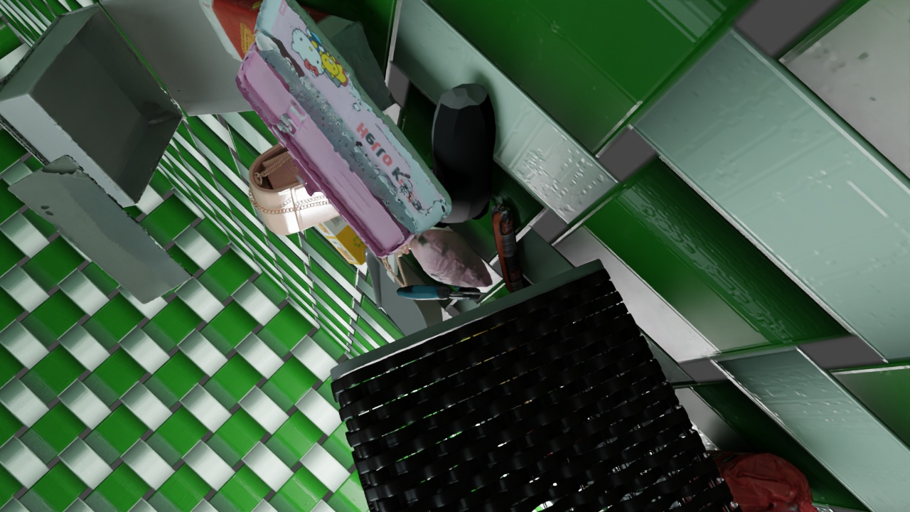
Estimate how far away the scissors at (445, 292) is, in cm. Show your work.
Edge pixels: (396, 292), (483, 292)
Real size parallel to the image plane ≈ 9.7 cm
Apparent size = 483 − 396 = 87 px
Focal length ≈ 650 px
Depth = focal length × real size / apparent size = 650 × 9.7 / 87 = 72.5 cm
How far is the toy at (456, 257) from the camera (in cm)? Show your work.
Edge pixels: (426, 230), (477, 287)
Real size parallel to the image plane ≈ 8.0 cm
Apparent size = √((477 − 426)² + (287 − 230)²) = 76 px
Depth = focal length × real size / apparent size = 650 × 8.0 / 76 = 68.4 cm
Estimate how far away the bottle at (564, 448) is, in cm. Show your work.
Edge pixels: (569, 418), (569, 482)
Real size parallel to the image plane ≈ 8.3 cm
Apparent size = 482 − 418 = 64 px
Depth = focal length × real size / apparent size = 650 × 8.3 / 64 = 84.3 cm
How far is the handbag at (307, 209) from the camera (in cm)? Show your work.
Edge pixels: (264, 151), (353, 258)
Real size parallel to the image plane ≈ 15.2 cm
Apparent size = √((353 − 264)² + (258 − 151)²) = 139 px
Depth = focal length × real size / apparent size = 650 × 15.2 / 139 = 71.1 cm
